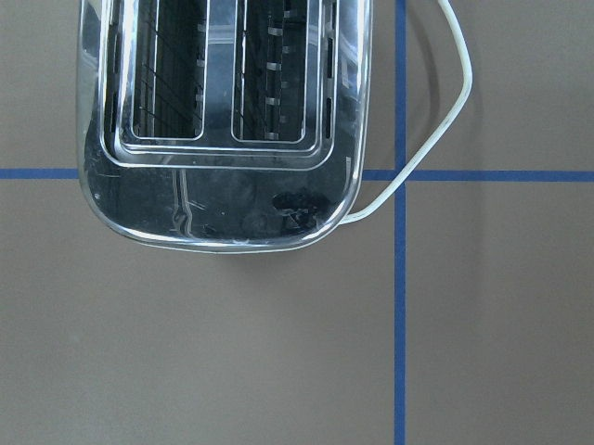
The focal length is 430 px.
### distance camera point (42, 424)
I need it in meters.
~0.410 m

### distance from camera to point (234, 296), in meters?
~0.405 m

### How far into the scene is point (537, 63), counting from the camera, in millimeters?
~398 mm

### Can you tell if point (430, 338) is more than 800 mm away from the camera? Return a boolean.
false

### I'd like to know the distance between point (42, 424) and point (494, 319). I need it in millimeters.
~438 mm

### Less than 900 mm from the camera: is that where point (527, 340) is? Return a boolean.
true

